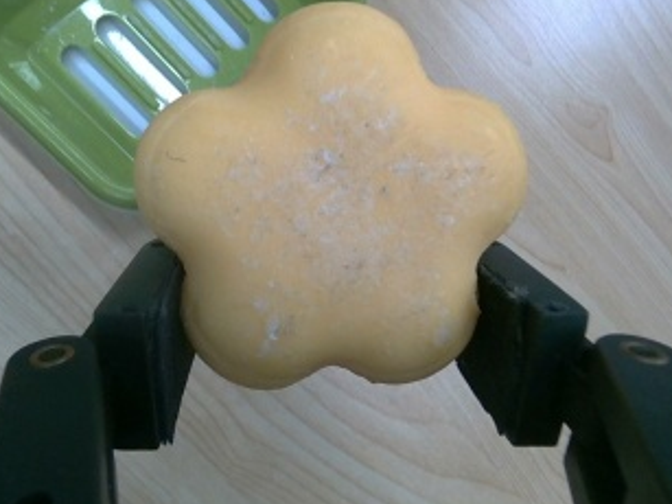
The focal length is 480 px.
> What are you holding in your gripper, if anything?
A yellow-orange flower-shaped object, like a soap
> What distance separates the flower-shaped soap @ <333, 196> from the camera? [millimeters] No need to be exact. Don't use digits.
Seventy-one millimetres
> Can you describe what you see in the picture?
Two black gripper fingers hold a yellow-orange, flower-shaped object like a bar of soap above a light wood-grain surface, with a slotted green dish behind it.
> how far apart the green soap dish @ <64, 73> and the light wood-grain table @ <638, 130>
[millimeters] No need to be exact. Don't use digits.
Two hundred sixty-four millimetres
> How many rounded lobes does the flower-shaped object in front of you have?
It has five rounded lobes.
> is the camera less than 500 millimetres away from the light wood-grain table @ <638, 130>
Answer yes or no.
Yes
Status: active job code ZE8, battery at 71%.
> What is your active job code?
ZE8
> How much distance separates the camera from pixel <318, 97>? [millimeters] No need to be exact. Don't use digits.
Sixty-eight millimetres
